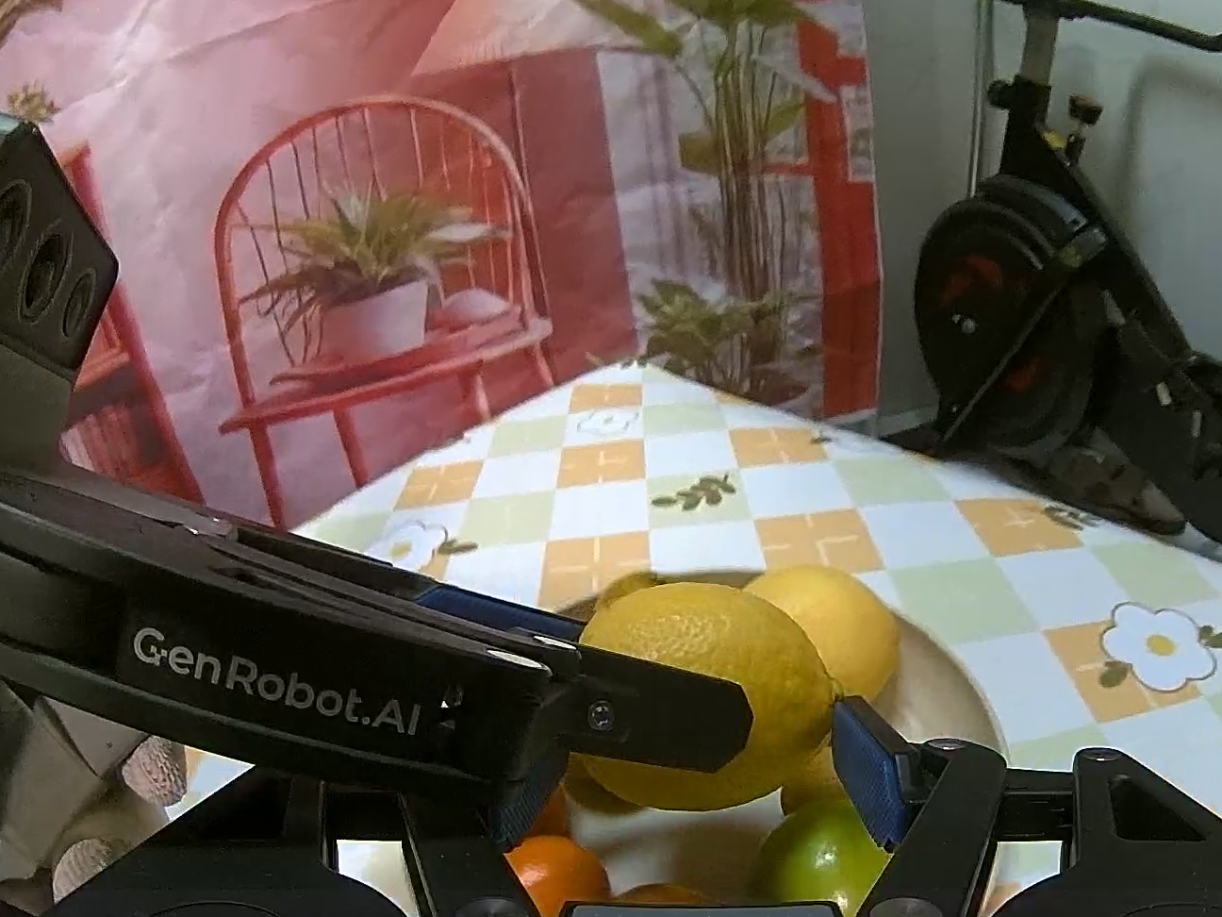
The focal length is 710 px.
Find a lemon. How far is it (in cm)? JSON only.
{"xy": [855, 633], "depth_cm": 22.1}
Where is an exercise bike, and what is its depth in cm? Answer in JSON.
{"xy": [1049, 335], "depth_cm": 98.7}
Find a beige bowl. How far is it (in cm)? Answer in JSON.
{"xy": [709, 850], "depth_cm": 21.3}
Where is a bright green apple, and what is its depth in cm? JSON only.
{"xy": [818, 854], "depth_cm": 16.2}
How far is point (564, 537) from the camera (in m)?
0.38
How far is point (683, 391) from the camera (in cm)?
52.3
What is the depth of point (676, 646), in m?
0.14
